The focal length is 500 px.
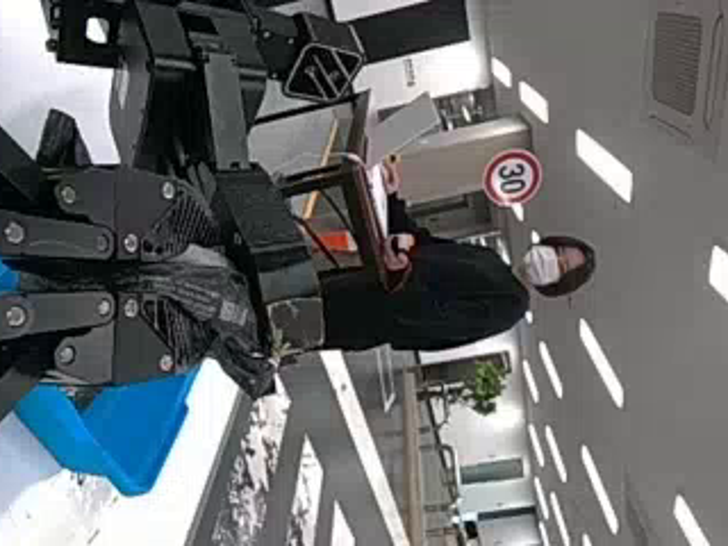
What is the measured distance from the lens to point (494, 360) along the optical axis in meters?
6.490

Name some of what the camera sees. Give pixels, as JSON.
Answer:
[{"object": "black packet", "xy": [205, 296]}]

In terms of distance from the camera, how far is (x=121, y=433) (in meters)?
0.551

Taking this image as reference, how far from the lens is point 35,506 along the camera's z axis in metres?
0.466

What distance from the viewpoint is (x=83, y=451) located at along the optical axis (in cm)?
47.5

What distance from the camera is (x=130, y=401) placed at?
57.5 centimetres

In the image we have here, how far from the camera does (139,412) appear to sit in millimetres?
569

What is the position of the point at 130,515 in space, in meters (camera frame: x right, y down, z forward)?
(-0.275, 0.286, 0.591)

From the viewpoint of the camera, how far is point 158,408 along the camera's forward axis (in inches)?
22.72

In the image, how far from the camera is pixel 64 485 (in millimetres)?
503
